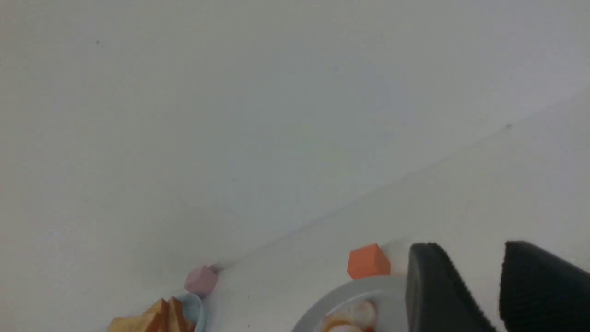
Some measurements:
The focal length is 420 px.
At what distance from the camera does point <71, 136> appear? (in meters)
About 0.615 m.

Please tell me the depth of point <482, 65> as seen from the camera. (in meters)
About 0.534 m from the camera.

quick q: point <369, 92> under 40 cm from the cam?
Nope

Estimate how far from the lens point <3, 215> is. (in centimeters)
69.4 cm from the camera.

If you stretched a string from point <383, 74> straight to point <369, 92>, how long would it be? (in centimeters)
About 3.0 cm, straight-line.

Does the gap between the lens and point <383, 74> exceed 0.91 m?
Nope

